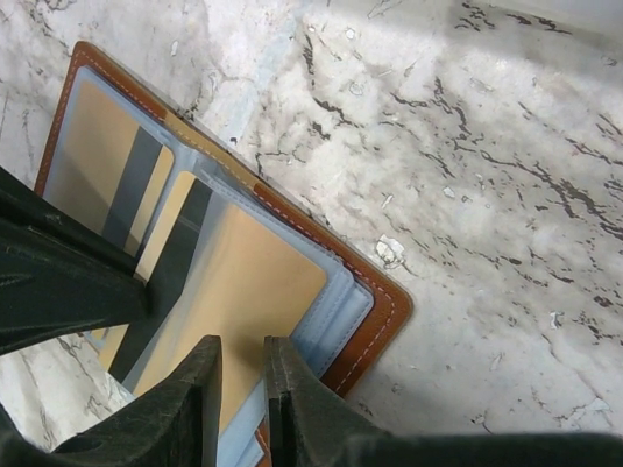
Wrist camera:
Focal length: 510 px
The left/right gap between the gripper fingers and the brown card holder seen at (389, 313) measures 3.9 cm right.
